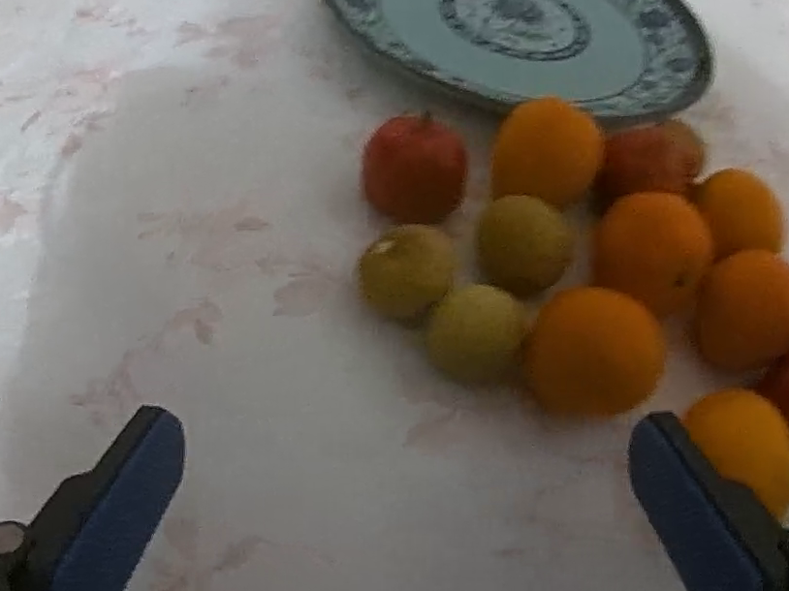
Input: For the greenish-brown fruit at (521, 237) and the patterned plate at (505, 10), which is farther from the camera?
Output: Looks like the patterned plate.
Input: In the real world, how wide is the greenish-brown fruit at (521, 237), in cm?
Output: My estimate is 2.6cm.
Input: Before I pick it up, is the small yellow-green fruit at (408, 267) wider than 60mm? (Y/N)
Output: N
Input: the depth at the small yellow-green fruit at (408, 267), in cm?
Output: Around 14.4cm.
